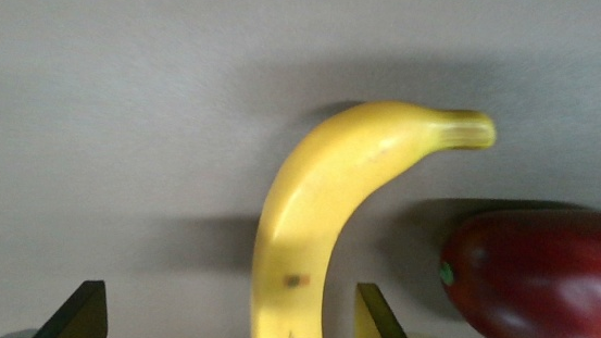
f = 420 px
how far r the fingers from the curved yellow banana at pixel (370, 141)
A. 15.7 cm B. 8.8 cm C. 5.0 cm

B.

